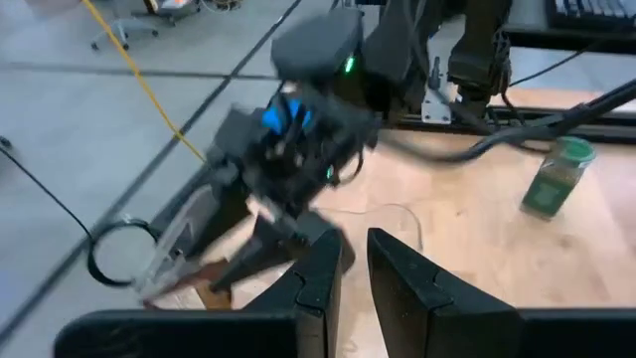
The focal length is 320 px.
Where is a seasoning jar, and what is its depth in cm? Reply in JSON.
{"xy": [570, 157], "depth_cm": 37.0}
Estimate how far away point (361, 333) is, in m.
0.349
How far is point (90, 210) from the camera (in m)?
1.707
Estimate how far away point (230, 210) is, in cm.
29.9
